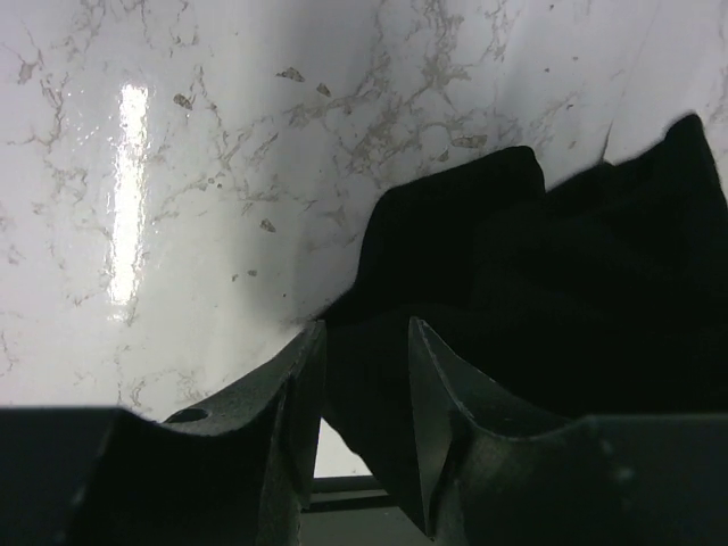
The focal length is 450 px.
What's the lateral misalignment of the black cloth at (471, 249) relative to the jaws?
It comes to 7.2 centimetres right.
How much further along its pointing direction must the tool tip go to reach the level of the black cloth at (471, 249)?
Close to 12.9 centimetres.
